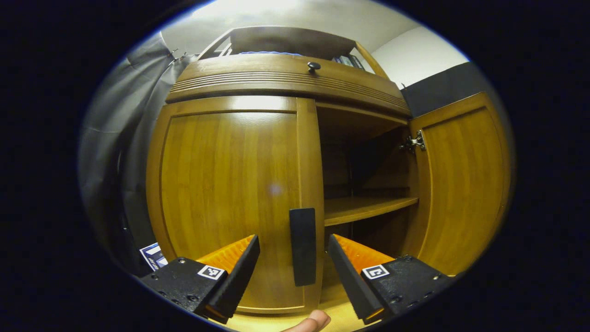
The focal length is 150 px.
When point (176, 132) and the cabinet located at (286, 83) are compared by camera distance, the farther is the cabinet located at (286, 83).
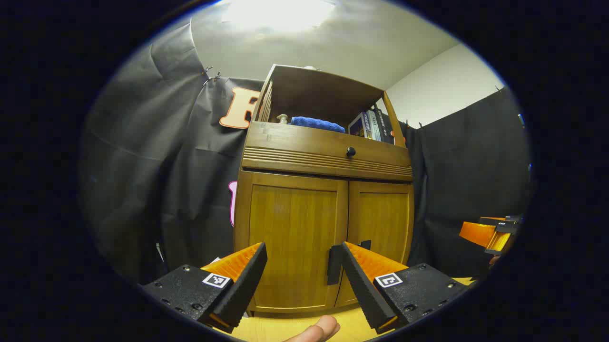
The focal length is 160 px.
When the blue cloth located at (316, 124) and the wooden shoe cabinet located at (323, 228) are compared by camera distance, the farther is the blue cloth.
